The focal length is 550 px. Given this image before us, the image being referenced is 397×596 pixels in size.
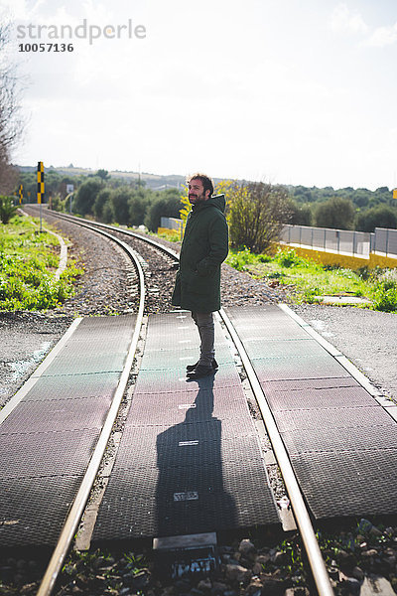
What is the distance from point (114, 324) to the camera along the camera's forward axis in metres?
8.65

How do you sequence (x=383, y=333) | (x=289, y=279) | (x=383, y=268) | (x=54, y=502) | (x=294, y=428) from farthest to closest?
(x=383, y=268) > (x=289, y=279) > (x=383, y=333) > (x=294, y=428) > (x=54, y=502)

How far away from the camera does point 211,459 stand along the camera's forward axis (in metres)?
4.11

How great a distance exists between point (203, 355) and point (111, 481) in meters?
2.31

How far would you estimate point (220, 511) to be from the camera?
348 centimetres

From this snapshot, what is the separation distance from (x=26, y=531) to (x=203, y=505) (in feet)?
3.62

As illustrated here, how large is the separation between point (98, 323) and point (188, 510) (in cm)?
556

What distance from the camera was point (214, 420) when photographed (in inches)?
189

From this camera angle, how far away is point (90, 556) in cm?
313

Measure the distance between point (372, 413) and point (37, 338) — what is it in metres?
4.96

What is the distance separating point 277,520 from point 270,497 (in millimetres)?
232

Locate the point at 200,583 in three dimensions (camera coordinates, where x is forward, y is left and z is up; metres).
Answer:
(2.91, -0.01, -1.51)

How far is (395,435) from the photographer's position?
4.43 meters

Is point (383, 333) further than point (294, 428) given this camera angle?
Yes

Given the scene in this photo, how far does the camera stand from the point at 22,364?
6.72 m

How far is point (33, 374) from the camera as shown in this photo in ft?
20.4

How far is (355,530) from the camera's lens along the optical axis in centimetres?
332

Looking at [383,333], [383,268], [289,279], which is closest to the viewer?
[383,333]

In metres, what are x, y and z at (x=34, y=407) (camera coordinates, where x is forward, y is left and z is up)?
(5.25, 1.57, -1.05)

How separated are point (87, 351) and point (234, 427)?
309 centimetres

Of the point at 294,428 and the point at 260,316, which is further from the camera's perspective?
the point at 260,316

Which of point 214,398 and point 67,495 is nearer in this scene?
point 67,495

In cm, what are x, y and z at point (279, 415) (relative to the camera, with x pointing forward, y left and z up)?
(486, -71, -104)
